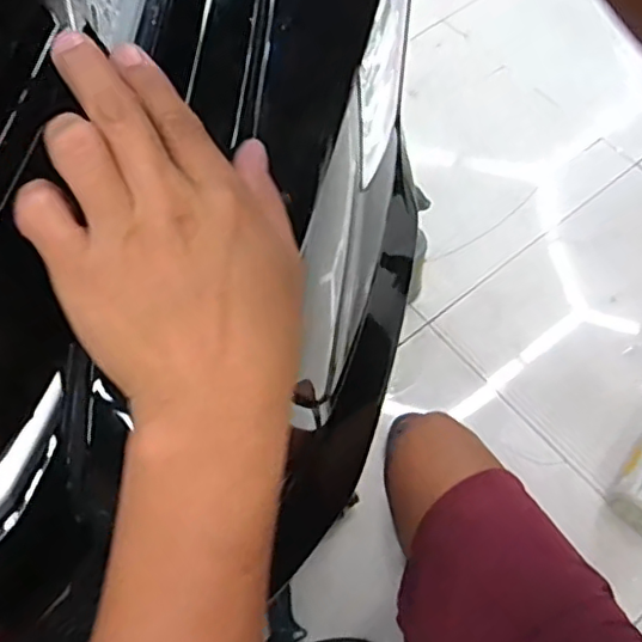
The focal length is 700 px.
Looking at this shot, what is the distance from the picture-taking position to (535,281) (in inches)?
50.77

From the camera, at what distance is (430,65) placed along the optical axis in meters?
1.498

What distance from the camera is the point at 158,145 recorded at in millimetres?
263

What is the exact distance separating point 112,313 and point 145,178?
0.166 feet

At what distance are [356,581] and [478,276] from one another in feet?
1.921

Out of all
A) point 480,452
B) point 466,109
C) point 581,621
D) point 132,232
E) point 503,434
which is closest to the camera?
point 132,232

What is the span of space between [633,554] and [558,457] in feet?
0.627

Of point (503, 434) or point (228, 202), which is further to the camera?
point (503, 434)

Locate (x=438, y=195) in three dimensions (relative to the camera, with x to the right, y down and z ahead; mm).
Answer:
(273, -291, 1634)

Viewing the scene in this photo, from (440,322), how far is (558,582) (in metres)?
0.734

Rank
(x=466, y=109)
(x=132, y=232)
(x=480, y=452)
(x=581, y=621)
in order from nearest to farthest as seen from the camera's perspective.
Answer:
(x=132, y=232), (x=581, y=621), (x=480, y=452), (x=466, y=109)

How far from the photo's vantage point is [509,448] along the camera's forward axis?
120.3cm

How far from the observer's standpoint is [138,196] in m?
0.254

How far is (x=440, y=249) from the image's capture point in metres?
1.679

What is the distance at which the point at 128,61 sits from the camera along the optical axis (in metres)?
0.288

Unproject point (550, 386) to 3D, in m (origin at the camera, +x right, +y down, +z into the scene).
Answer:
(0.403, 0.115, 1.213)

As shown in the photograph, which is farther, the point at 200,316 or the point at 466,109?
the point at 466,109

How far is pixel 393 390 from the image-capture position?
1254 mm

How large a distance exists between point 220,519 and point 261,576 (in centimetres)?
3.3

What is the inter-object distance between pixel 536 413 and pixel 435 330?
0.235m

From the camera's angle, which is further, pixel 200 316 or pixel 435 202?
pixel 435 202

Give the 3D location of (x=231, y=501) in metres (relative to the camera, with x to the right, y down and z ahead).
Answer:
(-0.032, 0.065, 0.249)

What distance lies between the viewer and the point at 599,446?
3.871 ft
